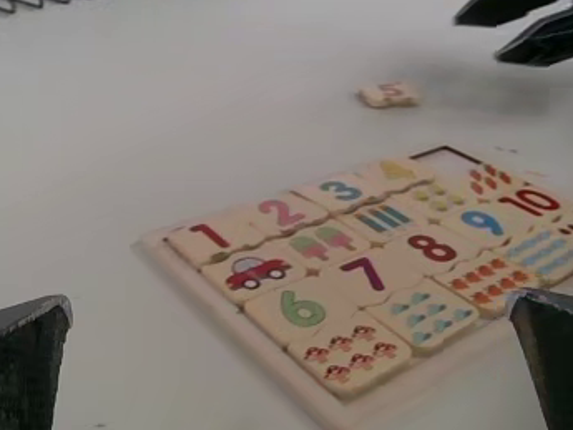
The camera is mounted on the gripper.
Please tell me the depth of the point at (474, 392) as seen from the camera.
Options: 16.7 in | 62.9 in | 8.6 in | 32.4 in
8.6 in
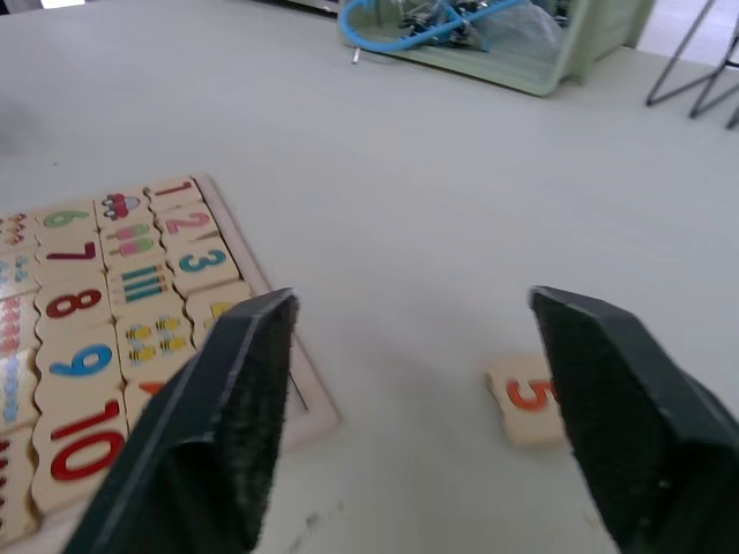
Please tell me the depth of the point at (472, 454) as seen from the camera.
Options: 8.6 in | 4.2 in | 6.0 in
6.0 in
